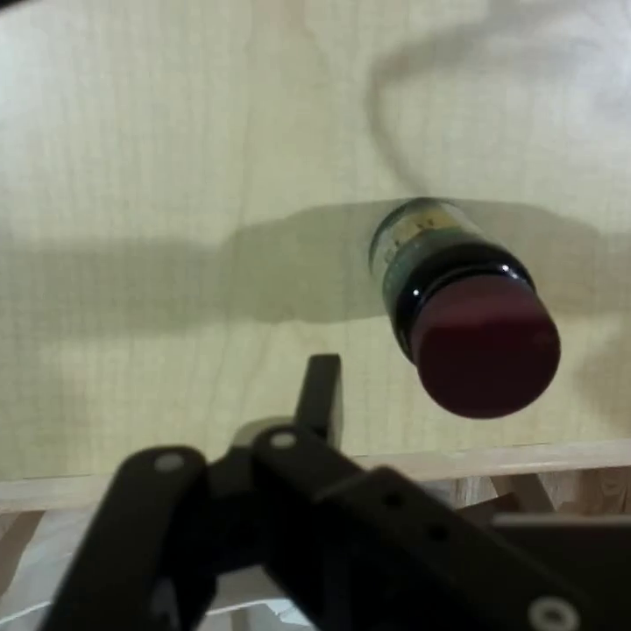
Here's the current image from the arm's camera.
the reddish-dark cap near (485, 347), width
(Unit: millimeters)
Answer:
About 40 mm, judging by the image.
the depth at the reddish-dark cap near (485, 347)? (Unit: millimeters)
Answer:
Looks like 176 mm.
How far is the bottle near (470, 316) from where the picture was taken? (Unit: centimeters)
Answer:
Its depth is about 17.4 cm.
